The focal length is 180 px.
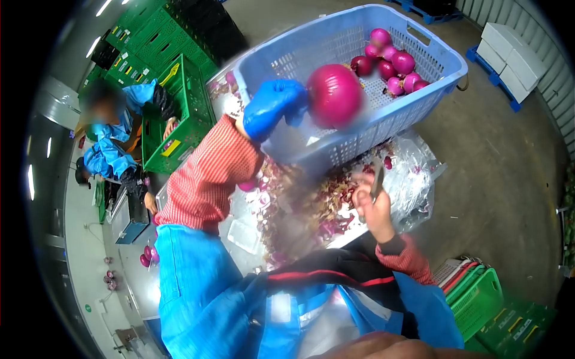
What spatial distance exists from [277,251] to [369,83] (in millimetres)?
714

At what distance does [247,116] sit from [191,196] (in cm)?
14.7

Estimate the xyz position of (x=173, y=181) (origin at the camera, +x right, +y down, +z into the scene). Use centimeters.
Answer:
(-21.4, 0.5, 23.6)

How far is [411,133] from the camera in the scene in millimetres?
565

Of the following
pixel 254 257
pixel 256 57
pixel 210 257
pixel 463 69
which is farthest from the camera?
pixel 254 257

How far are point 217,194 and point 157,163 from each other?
27.99 inches

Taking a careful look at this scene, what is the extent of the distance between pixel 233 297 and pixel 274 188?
0.459 meters

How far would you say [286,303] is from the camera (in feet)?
0.621

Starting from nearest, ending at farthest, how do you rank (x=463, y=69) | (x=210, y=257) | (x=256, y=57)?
(x=210, y=257), (x=463, y=69), (x=256, y=57)

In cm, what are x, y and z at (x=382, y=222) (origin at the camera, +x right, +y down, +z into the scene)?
(14.4, 8.5, 32.7)

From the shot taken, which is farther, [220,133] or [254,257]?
[254,257]

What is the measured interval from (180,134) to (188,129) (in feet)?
0.162

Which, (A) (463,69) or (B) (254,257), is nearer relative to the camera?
(A) (463,69)

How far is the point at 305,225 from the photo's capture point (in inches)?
21.49

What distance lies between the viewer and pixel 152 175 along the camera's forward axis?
0.911 m

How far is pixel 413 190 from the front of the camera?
47.9cm

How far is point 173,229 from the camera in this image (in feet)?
0.739

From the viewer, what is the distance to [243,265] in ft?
1.996

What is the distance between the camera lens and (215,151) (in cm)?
21.8

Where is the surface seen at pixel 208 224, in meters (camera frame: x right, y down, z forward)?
(-0.183, 0.085, 0.296)

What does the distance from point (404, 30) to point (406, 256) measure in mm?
663

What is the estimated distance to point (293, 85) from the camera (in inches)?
8.89
